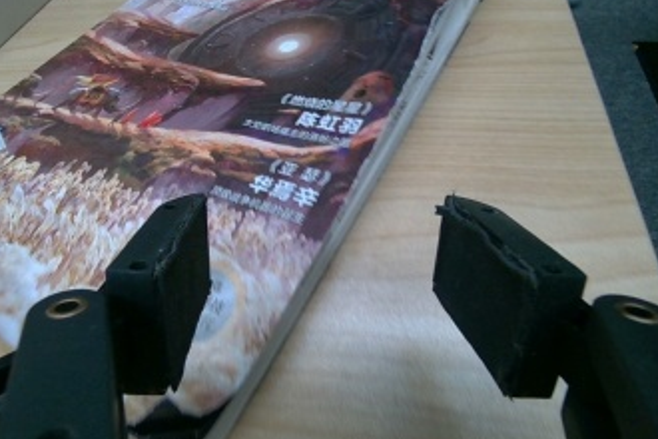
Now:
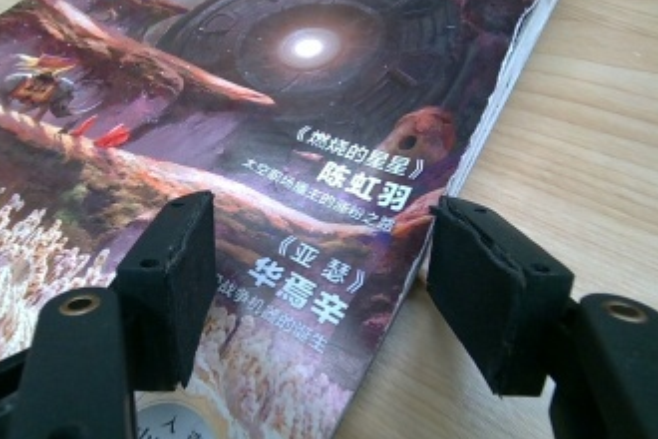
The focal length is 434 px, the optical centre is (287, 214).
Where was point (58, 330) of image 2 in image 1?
on the gripper
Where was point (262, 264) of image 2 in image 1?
moved
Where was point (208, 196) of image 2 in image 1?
moved
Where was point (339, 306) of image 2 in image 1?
moved
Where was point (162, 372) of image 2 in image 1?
on the gripper
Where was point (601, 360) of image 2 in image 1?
on the gripper
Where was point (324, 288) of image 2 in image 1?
moved
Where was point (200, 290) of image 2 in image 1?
on the gripper
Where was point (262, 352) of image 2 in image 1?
moved
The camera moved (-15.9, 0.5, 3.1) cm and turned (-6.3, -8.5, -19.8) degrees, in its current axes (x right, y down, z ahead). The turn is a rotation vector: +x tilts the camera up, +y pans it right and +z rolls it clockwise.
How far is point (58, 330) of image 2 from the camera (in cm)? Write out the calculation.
Match in image 1: it moves with the camera, so can't triangulate
Depth by eye ~ 5.9 cm
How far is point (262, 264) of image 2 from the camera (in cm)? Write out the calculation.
Match in image 1: it moved, so can't triangulate
Depth by eye ~ 10.0 cm
